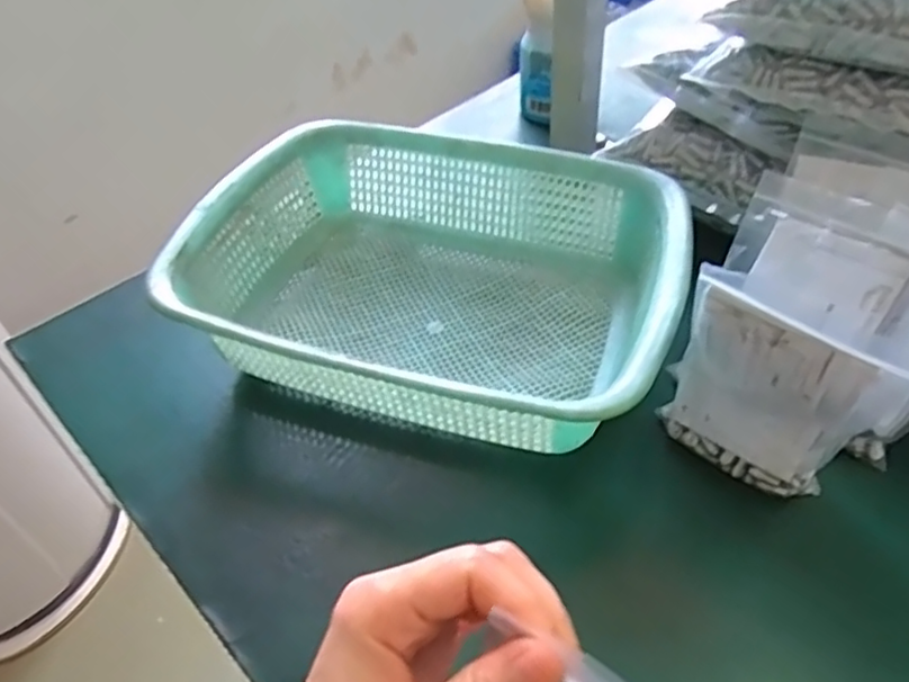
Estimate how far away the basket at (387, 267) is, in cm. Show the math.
Opposite edges: (177, 229), (676, 328)
Actual size ≈ 33.2 cm
Size in pixels = √((676 − 177)² + (328 − 229)²) = 509 px
Focal length ≈ 700 px
Distance = focal length × actual size ÷ size in pixels = 700 × 33.2 ÷ 509 = 45.7 cm
